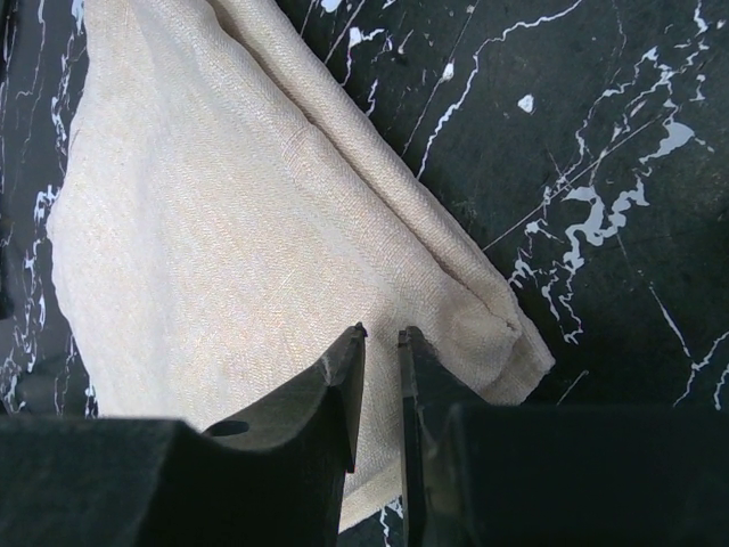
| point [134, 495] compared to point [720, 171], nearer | point [134, 495] |
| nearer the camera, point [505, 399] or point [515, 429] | point [515, 429] |
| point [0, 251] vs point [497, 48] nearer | point [497, 48] |
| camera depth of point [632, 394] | 11.3 cm |
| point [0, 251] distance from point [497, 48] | 45.3 cm |
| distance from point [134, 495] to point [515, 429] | 2.4 cm |
